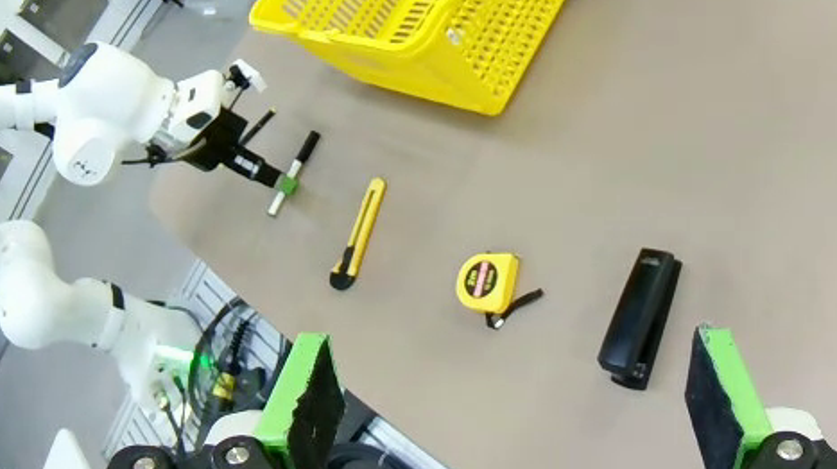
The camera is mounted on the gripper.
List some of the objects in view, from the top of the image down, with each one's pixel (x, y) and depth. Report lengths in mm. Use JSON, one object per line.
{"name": "yellow utility knife", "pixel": [345, 272], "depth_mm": 743}
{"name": "yellow tape measure", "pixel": [486, 283], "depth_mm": 634}
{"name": "black stapler", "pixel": [629, 346], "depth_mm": 503}

